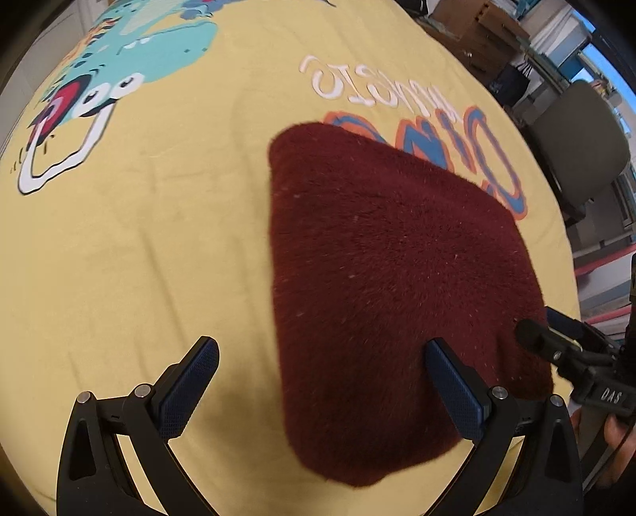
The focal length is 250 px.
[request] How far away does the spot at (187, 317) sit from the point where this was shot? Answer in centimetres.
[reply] Roughly 16.6 cm.
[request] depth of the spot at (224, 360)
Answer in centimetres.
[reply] Roughly 16.4 cm.
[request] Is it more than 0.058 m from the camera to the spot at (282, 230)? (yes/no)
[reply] Yes.
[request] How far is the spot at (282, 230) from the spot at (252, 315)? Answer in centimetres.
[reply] Roughly 7.6 cm.
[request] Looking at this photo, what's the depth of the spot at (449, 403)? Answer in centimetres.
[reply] Roughly 7.9 cm.
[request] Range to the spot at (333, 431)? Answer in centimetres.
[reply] Roughly 10.6 cm.
